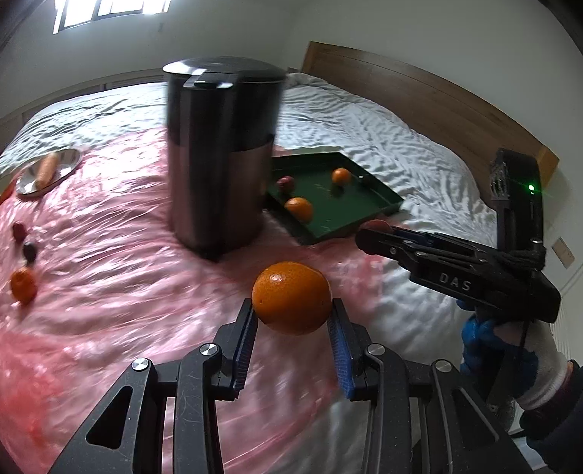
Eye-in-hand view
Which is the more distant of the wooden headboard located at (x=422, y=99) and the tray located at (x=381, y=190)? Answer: wooden headboard
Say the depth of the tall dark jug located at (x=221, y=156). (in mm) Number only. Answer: 158
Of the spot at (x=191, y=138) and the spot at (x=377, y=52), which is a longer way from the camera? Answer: spot at (x=377, y=52)
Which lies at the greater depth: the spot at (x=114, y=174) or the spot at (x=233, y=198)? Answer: spot at (x=114, y=174)
